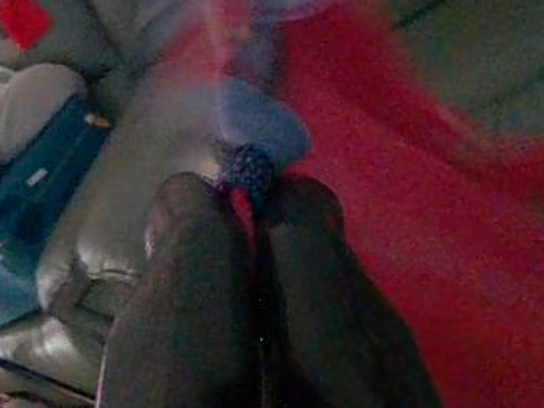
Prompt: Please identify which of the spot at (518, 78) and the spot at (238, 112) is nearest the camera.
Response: spot at (238, 112)

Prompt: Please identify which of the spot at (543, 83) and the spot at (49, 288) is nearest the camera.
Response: spot at (543, 83)

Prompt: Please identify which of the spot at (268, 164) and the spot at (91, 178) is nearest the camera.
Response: spot at (268, 164)

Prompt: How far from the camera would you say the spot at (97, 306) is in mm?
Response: 961

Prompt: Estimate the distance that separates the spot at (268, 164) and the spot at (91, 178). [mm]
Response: 887

